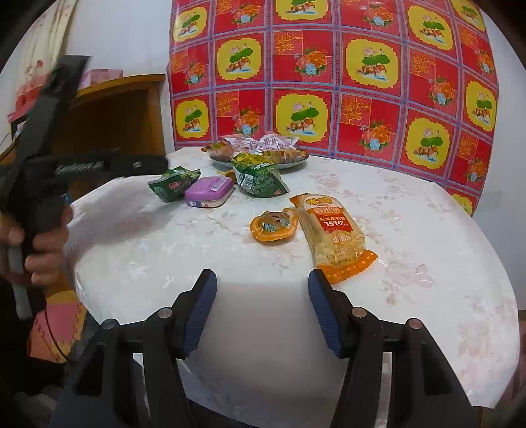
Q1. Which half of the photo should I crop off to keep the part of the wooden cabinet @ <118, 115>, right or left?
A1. Right

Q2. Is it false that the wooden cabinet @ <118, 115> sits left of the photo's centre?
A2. No

